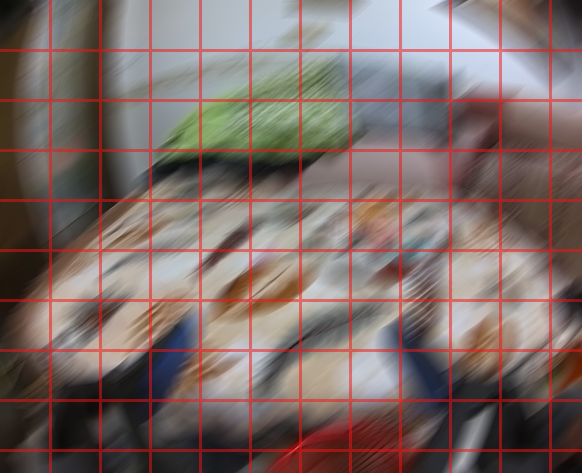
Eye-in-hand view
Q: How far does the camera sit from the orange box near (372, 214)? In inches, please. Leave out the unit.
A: 17.5
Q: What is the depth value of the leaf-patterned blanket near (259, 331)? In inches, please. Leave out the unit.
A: 11.2
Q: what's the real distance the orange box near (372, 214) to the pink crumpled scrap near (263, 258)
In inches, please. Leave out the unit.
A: 8.9
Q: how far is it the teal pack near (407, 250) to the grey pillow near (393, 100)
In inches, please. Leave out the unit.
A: 29.1
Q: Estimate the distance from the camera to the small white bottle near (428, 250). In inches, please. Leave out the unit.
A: 16.4
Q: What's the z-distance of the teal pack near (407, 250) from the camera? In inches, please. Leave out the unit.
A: 17.2
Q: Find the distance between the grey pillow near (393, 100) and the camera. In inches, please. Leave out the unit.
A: 32.0
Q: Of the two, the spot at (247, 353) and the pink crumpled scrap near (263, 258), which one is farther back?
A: pink crumpled scrap near (263, 258)
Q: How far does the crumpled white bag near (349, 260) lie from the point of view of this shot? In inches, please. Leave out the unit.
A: 14.1
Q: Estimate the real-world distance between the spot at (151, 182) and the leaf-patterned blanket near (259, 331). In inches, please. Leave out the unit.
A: 30.9
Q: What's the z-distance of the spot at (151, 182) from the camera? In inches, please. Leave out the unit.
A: 30.9
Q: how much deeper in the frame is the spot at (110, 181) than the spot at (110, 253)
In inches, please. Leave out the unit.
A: 21.0
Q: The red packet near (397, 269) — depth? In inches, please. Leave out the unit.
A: 14.5
